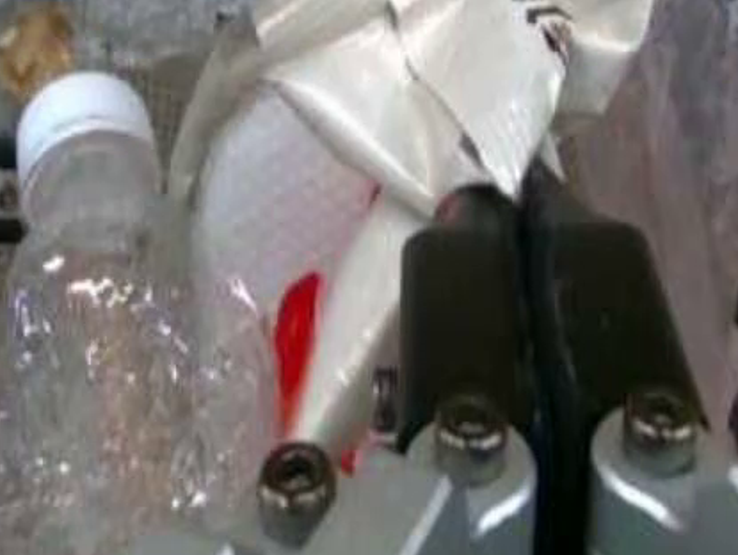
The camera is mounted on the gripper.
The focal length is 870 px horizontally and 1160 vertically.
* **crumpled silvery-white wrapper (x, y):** (461,40)
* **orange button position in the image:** can't see any orange button
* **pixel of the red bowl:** not visible
